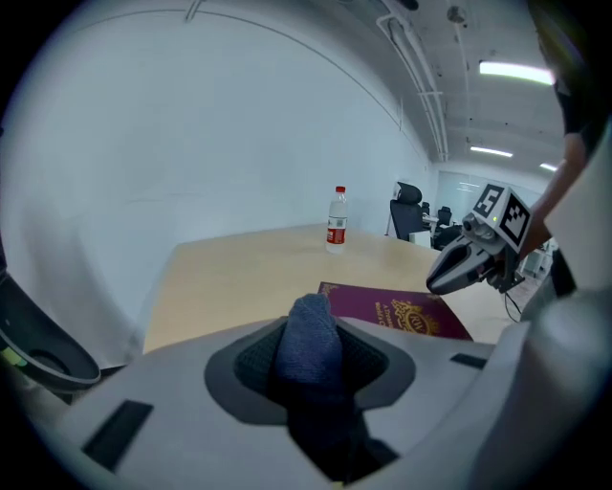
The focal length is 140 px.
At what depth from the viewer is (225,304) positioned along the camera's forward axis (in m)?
0.253

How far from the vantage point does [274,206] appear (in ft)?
2.806

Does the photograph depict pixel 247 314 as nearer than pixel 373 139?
Yes

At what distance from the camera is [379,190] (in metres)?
1.574

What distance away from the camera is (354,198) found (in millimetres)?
1310

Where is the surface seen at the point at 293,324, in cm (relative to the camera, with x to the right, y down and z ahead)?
(-0.9, 5.2, 8.7)

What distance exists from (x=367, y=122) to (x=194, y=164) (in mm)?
1590

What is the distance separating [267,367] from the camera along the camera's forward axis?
6.8 centimetres

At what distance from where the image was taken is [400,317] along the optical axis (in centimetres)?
16.4

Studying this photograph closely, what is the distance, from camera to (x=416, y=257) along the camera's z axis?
487 millimetres

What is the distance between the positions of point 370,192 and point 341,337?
1.672 m

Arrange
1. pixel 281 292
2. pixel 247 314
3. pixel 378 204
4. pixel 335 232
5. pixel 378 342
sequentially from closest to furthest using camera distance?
pixel 378 342, pixel 247 314, pixel 281 292, pixel 335 232, pixel 378 204

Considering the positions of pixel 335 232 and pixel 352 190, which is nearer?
pixel 335 232

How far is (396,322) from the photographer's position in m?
0.158

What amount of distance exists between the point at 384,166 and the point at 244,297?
2001 millimetres

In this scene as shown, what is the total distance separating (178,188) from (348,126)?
1345 millimetres

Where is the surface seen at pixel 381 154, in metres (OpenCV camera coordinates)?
(0.879, -1.078, 1.430)

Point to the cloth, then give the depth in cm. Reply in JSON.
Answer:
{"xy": [309, 336], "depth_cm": 7.8}
